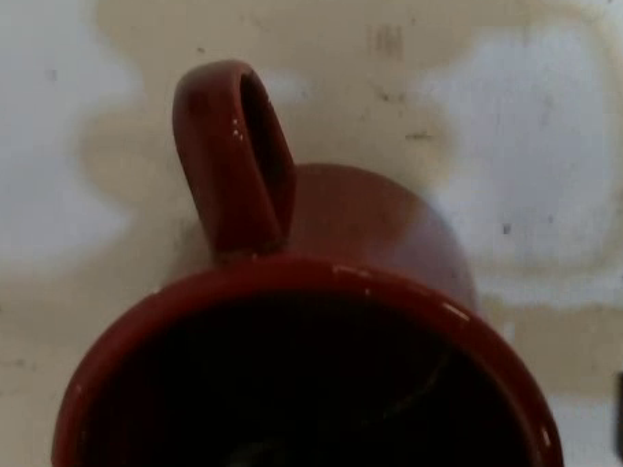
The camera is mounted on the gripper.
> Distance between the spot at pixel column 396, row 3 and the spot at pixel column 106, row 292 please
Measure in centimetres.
~11.7 centimetres
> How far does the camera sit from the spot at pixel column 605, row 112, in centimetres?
It's roughly 22.1 centimetres from the lens.
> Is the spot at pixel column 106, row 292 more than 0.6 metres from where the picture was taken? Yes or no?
no
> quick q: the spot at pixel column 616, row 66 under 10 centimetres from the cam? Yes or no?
no
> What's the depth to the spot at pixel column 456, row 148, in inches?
The depth is 8.9 inches.
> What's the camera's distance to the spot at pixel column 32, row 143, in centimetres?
The camera is 23.2 centimetres from the spot at pixel column 32, row 143.
